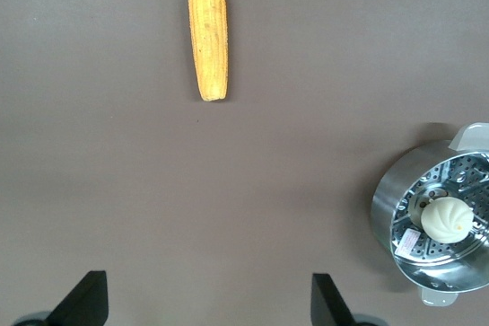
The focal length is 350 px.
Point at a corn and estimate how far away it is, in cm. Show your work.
Location: (208, 21)
Opposite edges: (192, 43), (227, 41)
Apparent size = sqrt((227 - 192)^2 + (43 - 41)^2) = 35 px
True size ≈ 4.8 cm
Depth = focal length * true size / apparent size = 350 * 4.8 / 35 = 48.0 cm
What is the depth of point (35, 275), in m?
0.613
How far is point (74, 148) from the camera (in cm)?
55.2
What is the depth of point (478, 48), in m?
0.529
